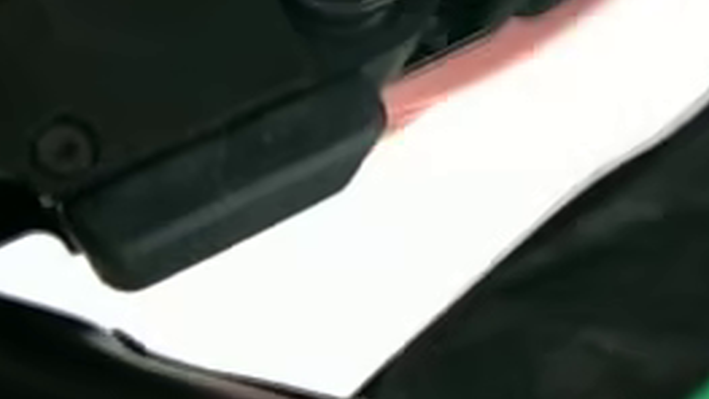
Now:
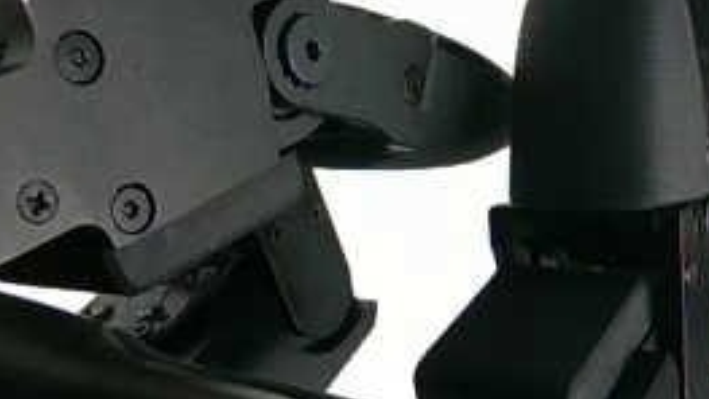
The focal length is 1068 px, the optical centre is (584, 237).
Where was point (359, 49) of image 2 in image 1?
on the gripper
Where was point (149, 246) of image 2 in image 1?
on the gripper
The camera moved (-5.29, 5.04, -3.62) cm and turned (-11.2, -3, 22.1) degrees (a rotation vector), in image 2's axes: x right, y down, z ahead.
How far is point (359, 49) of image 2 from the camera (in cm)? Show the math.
In image 1: it moves with the camera, so can't triangulate
Depth ≈ 10.9 cm
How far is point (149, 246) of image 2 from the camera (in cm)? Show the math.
In image 1: it moves with the camera, so can't triangulate
Depth ≈ 8.8 cm
